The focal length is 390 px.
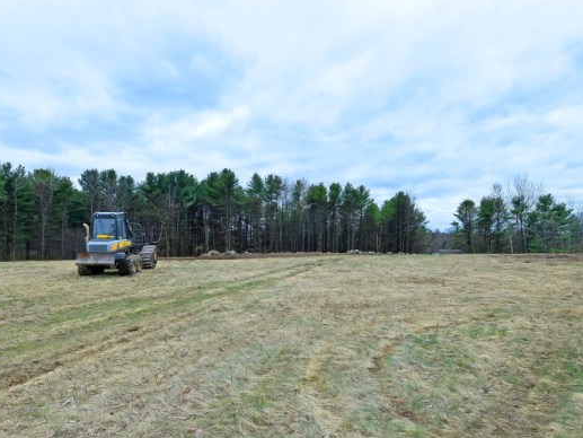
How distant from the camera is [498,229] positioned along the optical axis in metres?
52.2

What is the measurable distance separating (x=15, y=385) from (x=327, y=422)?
12.1 feet

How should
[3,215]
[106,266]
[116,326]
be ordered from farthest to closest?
[3,215] > [106,266] > [116,326]

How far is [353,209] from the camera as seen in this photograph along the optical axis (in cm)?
5857

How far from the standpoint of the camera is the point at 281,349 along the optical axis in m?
5.97

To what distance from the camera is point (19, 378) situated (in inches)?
193

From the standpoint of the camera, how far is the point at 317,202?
58421mm

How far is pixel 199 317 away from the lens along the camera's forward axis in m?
8.11

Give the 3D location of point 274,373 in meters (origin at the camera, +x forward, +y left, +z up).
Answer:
(5.05, 0.21, -1.97)

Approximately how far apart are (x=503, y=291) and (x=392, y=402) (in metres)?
8.63

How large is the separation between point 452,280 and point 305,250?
46.1m

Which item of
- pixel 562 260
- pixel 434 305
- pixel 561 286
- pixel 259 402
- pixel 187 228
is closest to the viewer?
pixel 259 402

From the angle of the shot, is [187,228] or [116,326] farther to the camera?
[187,228]

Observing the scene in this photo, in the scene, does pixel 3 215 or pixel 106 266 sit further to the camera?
pixel 3 215

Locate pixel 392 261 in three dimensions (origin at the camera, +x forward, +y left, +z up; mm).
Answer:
(23363, -6135, -2547)

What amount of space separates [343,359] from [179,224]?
160 ft

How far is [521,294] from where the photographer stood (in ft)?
35.4

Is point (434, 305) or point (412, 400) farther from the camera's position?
point (434, 305)

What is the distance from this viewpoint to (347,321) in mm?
7746

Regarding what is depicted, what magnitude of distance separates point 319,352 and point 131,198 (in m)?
49.5

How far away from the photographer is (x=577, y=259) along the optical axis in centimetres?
2314

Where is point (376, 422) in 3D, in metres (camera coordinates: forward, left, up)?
(3.79, -0.82, -1.97)

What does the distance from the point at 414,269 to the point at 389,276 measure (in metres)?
3.45
